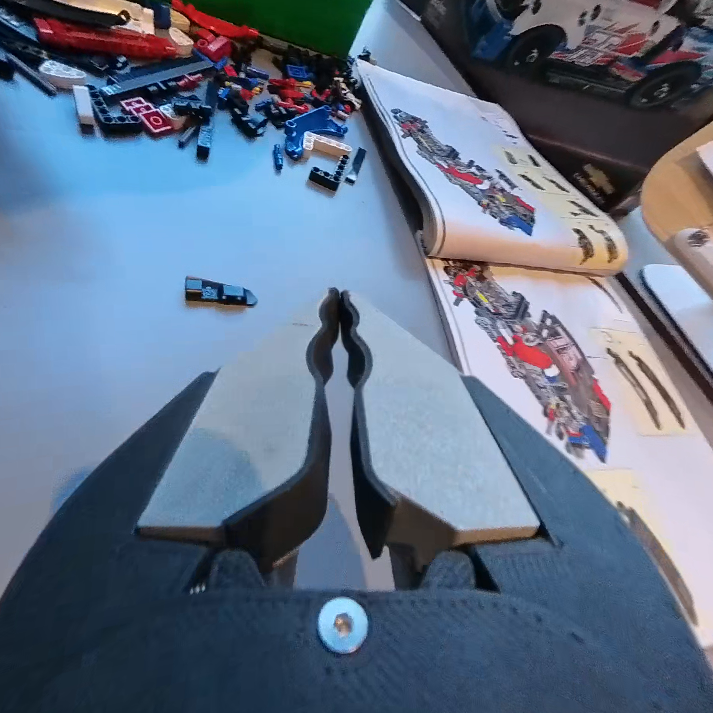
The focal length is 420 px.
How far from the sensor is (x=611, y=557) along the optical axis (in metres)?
0.06

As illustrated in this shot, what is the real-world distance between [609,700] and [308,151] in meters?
0.34

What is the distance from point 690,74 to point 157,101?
1.464ft

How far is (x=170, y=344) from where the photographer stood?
20.3 cm

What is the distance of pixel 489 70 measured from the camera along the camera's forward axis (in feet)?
1.67

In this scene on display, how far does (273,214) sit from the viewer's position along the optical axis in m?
0.27

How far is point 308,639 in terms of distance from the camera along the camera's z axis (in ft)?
0.17

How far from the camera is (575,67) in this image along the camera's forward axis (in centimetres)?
43.8

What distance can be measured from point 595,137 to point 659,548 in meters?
0.40

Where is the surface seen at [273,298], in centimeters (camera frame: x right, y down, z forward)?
(-4.9, -3.5, 24.0)

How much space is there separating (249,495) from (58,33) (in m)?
0.36

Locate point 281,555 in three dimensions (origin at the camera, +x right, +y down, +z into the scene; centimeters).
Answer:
(-1.4, 3.5, 7.6)

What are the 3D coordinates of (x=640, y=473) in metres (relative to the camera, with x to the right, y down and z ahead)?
(0.176, 0.071, 0.276)

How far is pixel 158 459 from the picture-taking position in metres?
0.07

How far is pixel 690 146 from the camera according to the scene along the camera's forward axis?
1.098ft

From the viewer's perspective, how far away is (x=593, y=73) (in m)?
0.43
